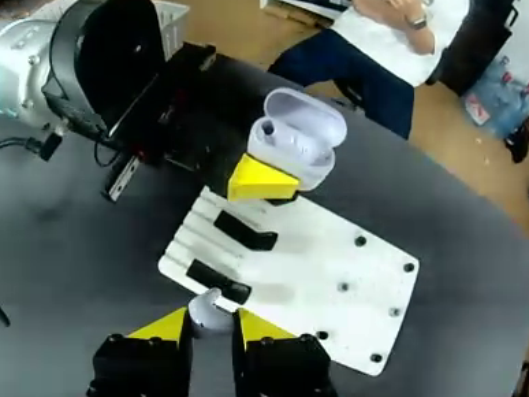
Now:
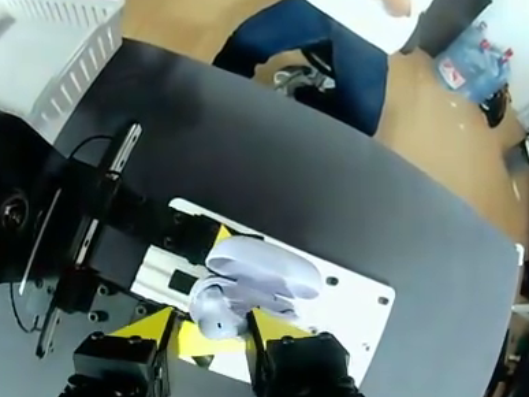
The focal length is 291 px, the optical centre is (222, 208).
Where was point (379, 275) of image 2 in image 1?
[403, 246]
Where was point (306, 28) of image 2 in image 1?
[339, 59]
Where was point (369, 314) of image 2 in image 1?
[396, 279]
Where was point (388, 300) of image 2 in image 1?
[414, 267]
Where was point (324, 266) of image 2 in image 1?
[353, 228]
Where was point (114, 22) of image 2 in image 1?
[179, 24]
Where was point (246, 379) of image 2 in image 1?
hidden
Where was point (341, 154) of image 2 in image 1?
[365, 141]
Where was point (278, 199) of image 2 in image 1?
hidden
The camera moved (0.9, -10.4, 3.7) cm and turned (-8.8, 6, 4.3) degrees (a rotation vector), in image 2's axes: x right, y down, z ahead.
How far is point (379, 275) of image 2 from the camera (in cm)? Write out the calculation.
In image 1: (403, 246)
Lens distortion: too large to triangulate
Depth ~ 32.2 cm
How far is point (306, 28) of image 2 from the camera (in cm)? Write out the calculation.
In image 1: (339, 59)
Lens distortion: too large to triangulate
Depth ~ 75.9 cm
